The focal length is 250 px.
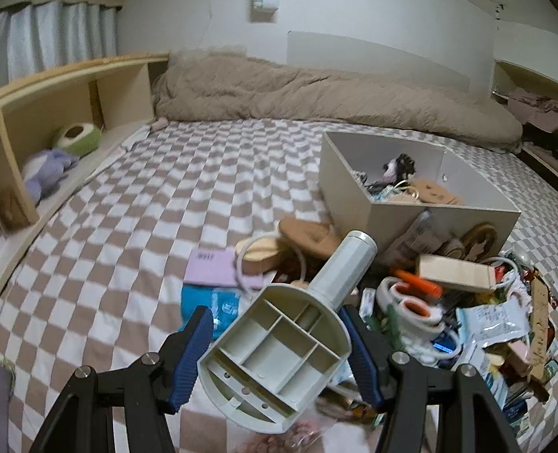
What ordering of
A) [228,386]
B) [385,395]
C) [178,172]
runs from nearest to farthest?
[385,395] → [228,386] → [178,172]

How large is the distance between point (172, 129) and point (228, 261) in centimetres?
67.5

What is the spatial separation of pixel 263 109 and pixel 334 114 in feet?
0.929

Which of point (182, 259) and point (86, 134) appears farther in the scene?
point (86, 134)

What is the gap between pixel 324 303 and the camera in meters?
0.099

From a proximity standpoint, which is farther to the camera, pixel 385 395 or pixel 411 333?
pixel 411 333

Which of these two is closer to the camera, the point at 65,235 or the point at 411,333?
the point at 411,333

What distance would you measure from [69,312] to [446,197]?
588mm

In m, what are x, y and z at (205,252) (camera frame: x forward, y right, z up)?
(0.312, -0.096, -0.033)

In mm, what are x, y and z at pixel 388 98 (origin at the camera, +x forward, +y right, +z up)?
(882, 470, 558)

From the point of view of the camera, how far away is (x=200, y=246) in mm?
326

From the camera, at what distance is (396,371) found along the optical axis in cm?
6.6

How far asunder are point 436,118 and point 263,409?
1195 mm

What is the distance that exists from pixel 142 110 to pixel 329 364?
3.453 ft

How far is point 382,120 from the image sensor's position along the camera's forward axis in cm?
89.8

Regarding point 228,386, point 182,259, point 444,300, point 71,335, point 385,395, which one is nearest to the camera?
point 385,395

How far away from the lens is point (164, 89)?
808mm

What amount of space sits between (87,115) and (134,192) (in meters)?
0.658

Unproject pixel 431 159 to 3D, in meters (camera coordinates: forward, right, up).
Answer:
(0.473, 0.348, 0.161)

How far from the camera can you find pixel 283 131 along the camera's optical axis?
77.1 cm

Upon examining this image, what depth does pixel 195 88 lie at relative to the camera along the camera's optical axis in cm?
80.4

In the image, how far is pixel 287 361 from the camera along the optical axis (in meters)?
0.094

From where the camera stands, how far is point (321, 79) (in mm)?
922
